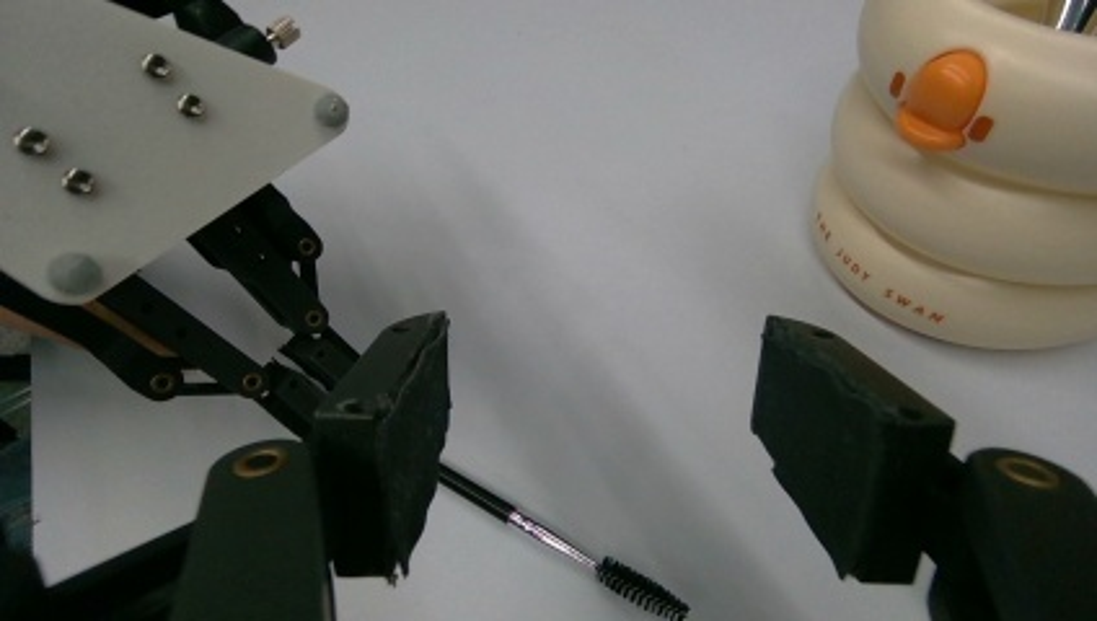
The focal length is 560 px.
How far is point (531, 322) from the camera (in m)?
0.22
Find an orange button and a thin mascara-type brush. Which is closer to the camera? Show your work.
Orange button: pixel (937, 109), depth ≈ 12.6 cm
Thin mascara-type brush: pixel (619, 575), depth ≈ 15.6 cm
Depths: 12.6 < 15.6
Closer to the camera: orange button
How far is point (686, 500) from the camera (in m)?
0.17
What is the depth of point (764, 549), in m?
0.16
